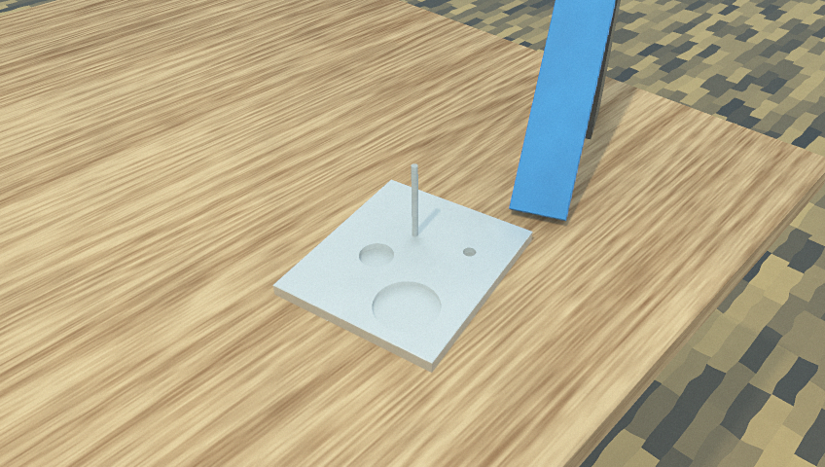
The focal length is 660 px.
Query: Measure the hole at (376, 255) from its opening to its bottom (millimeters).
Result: roughly 5mm
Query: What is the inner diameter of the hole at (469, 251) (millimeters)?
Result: roughly 9mm
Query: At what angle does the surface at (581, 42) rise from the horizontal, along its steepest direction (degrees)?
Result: roughly 49 deg
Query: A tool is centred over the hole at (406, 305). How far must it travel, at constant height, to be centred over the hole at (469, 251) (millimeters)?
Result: roughly 64mm
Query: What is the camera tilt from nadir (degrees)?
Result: roughly 50 deg
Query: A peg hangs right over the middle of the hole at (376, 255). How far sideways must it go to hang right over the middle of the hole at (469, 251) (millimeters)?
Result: roughly 62mm
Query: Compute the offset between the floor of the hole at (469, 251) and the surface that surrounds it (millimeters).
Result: roughly 5mm
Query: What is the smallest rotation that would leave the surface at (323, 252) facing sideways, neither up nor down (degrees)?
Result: roughly 90 deg
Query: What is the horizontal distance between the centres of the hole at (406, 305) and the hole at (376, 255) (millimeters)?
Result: roughly 51mm
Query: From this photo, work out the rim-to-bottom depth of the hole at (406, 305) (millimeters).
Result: roughly 3mm
